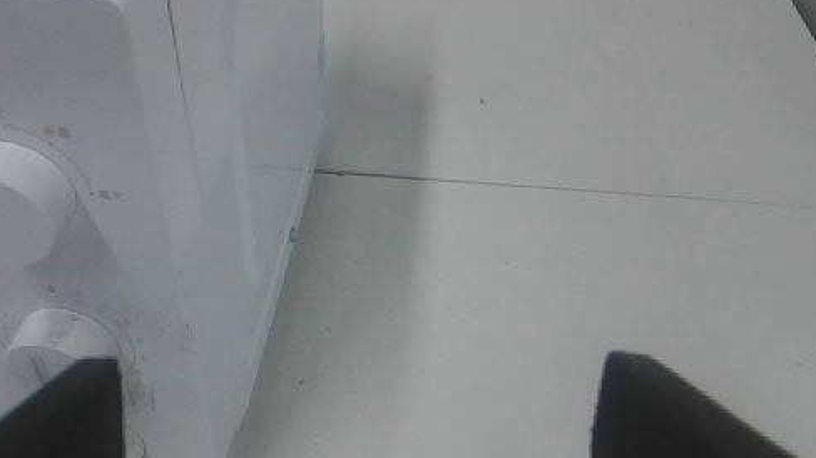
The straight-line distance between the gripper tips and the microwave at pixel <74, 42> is 0.154 m.
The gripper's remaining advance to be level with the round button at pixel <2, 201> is 0.130 m.
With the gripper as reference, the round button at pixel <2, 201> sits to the left.
